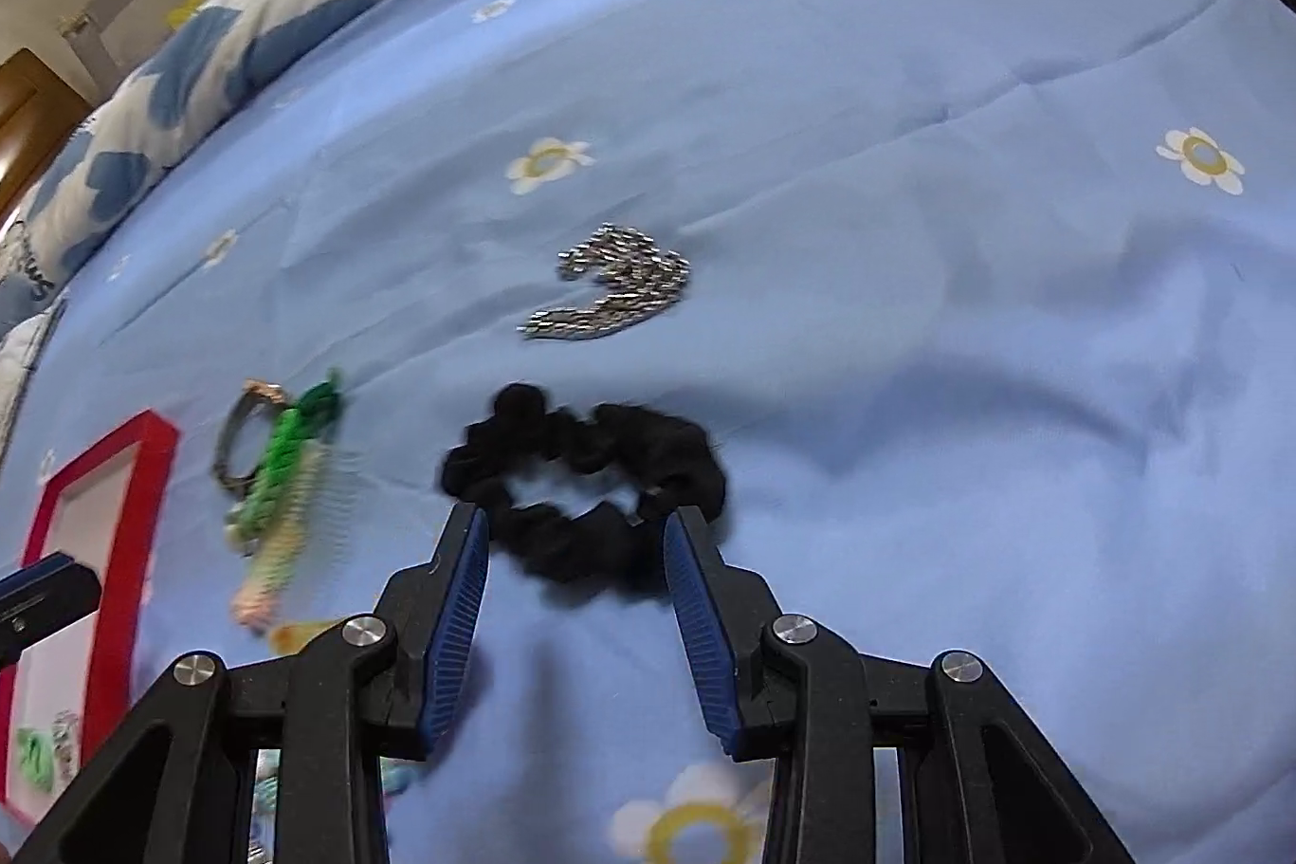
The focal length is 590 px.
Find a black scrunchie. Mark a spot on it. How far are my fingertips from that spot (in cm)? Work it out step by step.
Where the fingertips would meet: at (572, 530), depth ≈ 12.9 cm
Black scrunchie: at (662, 452), depth ≈ 15.5 cm
Ahead = object depth - fingertip depth = 15.5 - 12.9 = 2.6 cm
Right of the fingertips ≈ 2.4 cm
Down from the fingertips ≈ -1.4 cm
Distance = sqrt(ahead^2 + right^2 + down^2) = sqrt(2.6^2 + 2.4^2 + (-1.4)^2) = 3.8 cm
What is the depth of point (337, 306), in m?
0.303
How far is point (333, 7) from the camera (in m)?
0.640
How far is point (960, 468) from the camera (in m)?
0.130
